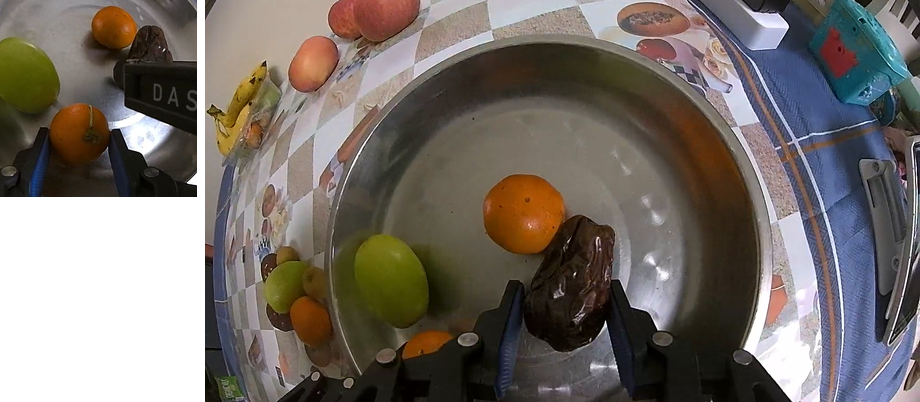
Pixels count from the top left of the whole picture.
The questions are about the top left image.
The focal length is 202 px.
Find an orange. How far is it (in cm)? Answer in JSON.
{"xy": [79, 133], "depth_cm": 10.3}
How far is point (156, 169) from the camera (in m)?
0.078
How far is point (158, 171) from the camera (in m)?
0.076
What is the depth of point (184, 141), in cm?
14.5
